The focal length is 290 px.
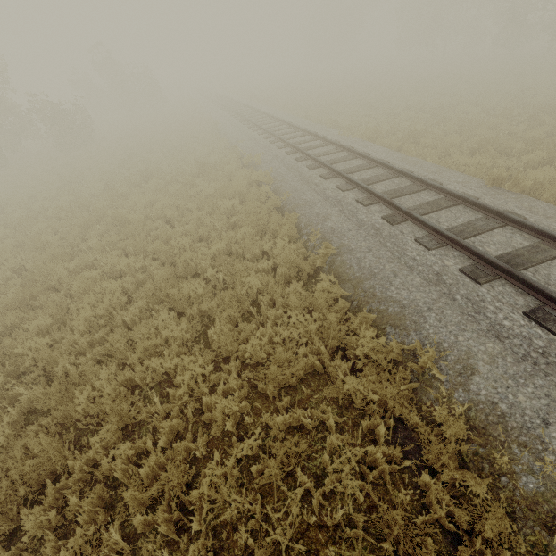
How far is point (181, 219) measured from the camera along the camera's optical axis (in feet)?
31.2

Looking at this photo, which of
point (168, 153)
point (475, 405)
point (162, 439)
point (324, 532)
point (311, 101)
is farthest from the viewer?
point (311, 101)

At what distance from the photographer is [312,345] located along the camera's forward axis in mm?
4886

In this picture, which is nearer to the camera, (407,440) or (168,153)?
(407,440)

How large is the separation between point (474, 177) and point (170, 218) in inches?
389

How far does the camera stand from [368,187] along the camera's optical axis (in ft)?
26.8

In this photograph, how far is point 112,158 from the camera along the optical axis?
17.1 m

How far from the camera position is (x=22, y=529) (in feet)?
12.0

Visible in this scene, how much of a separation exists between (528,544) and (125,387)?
570 centimetres

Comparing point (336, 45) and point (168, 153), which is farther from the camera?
point (336, 45)

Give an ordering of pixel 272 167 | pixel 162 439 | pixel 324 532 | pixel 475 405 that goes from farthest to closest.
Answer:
1. pixel 272 167
2. pixel 162 439
3. pixel 475 405
4. pixel 324 532

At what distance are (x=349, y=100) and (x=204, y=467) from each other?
26.4 metres

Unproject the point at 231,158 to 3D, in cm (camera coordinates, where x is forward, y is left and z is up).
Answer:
(1382, 226, 582)

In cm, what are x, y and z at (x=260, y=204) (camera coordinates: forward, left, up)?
(927, 59, 239)

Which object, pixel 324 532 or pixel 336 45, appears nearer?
pixel 324 532

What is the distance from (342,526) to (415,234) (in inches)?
217

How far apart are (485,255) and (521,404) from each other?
269 centimetres

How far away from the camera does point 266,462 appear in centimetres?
390

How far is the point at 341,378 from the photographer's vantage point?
443 centimetres

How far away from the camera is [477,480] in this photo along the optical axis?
327 centimetres
